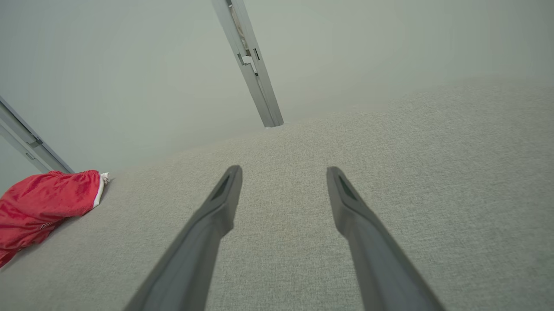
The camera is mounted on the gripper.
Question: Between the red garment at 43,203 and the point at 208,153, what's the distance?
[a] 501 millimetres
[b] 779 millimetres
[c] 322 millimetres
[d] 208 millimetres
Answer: c

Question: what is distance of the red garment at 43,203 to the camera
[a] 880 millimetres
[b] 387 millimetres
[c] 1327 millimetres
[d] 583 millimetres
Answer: b

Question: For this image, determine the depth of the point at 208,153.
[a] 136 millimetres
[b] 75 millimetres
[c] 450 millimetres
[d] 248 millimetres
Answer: c

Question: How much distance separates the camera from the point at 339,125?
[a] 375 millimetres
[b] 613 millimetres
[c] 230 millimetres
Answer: a

